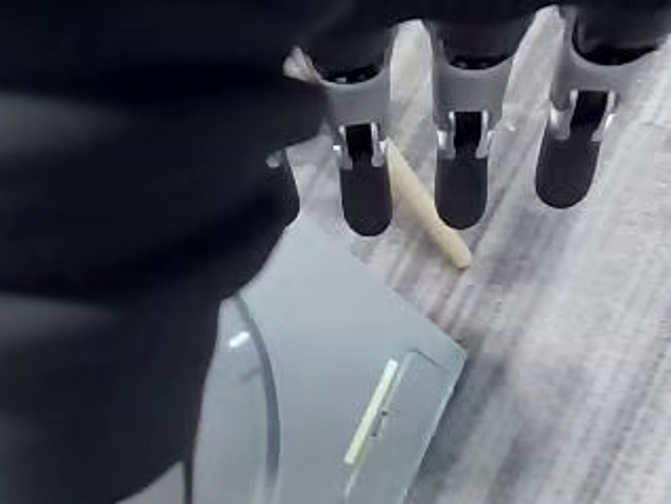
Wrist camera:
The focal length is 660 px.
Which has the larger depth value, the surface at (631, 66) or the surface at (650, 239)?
the surface at (650, 239)
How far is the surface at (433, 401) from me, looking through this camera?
607 mm
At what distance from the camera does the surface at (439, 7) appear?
85 mm
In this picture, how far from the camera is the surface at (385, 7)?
85 mm
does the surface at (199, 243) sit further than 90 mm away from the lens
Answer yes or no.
no
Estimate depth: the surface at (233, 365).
402 mm
